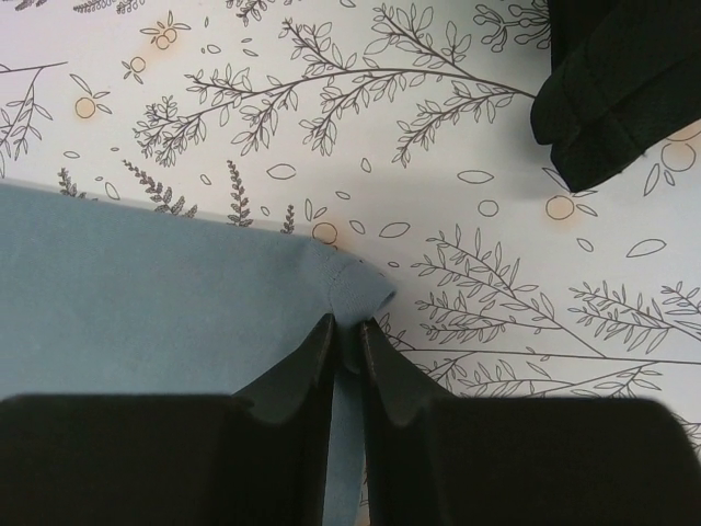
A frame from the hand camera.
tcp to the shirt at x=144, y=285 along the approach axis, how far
Around 2.0 cm forward.

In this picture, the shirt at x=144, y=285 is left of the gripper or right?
Left, no doubt.

